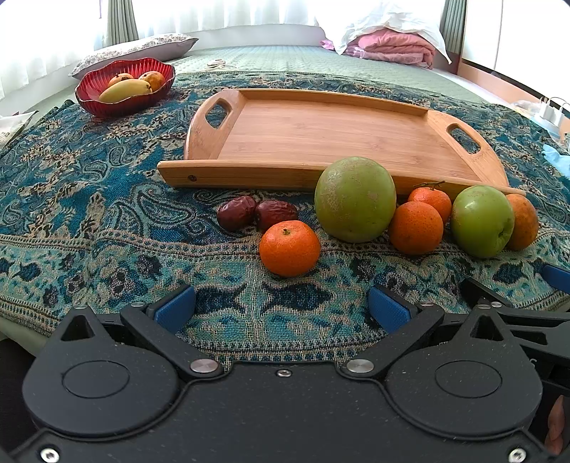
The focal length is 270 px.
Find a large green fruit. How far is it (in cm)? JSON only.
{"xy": [355, 193], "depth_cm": 15.8}
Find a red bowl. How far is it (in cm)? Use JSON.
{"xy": [93, 84], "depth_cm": 39.3}
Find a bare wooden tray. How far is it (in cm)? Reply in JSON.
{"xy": [276, 139], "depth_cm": 28.3}
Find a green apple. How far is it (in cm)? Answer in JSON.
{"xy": [481, 213], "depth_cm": 15.5}
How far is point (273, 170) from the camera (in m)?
0.20
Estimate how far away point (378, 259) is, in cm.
16.7
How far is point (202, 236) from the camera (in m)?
0.18
